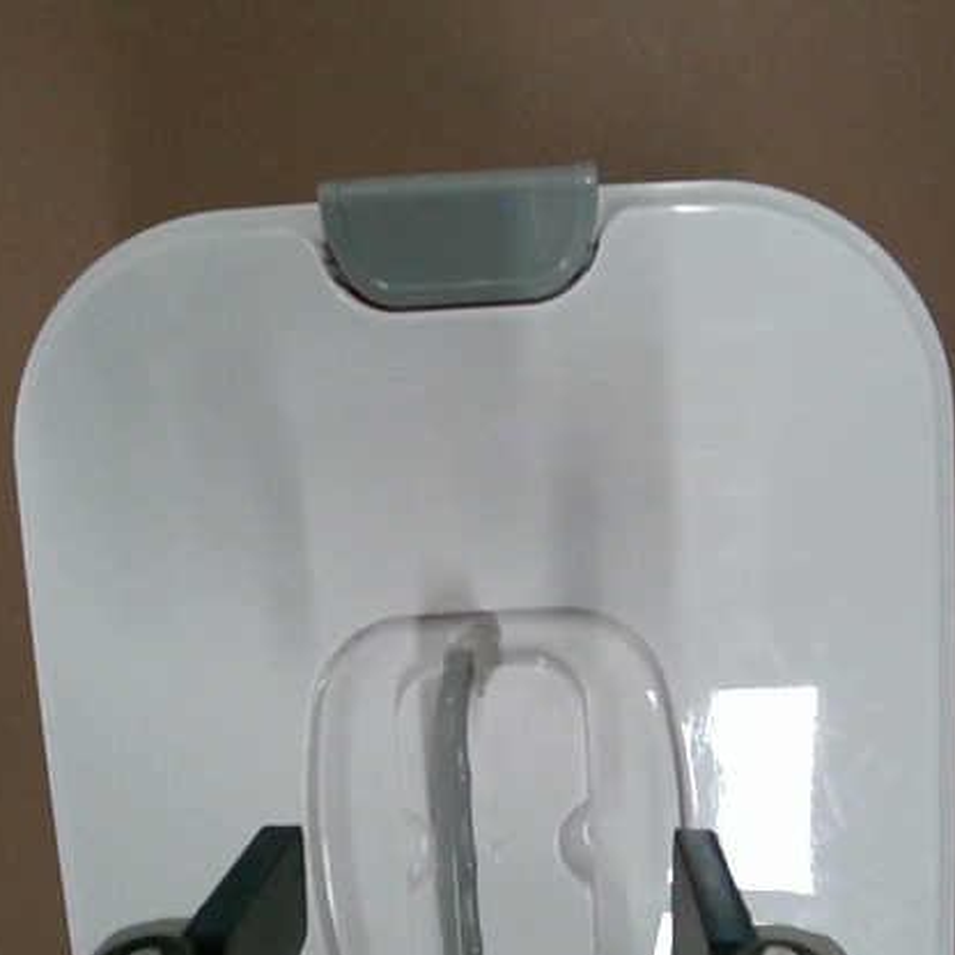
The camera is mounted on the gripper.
> How far to go forward till I'm level with the grey clip @ column 462, row 228? (in inches) Round it.
2
> In the gripper's own frame, what's the up/down move from the current aim to the grey clip @ column 462, row 228? (in inches) Round it.
5 up
